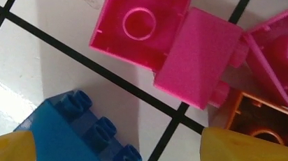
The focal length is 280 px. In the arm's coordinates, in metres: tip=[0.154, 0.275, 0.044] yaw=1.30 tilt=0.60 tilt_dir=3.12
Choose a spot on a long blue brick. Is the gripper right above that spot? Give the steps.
Long blue brick: pixel (89, 148)
Going straight down, the gripper lands at: (128, 125)
Offset right in the image ≈ -0.011 m
Offset up in the image ≈ -0.003 m
Image right, in the arm's axes = (cos(yaw), sin(yaw)) = (cos(1.30), sin(1.30)) = (0.267, 0.964)
Image up, in the arm's axes = (-sin(yaw), cos(yaw)) = (-0.964, 0.267)
Move = offset right · image right + offset up · image up = -0.011 · (0.267, 0.964) + (-0.003) · (-0.964, 0.267) = (0.000, -0.011) m
Goal = tip + move = (0.154, 0.275) + (0.000, -0.011) = (0.154, 0.264) m
Length of the move = √(0.000² + (-0.011)²) = 0.011 m
Lined up (within 0.02 m)? 0.011 < 0.02, so yes
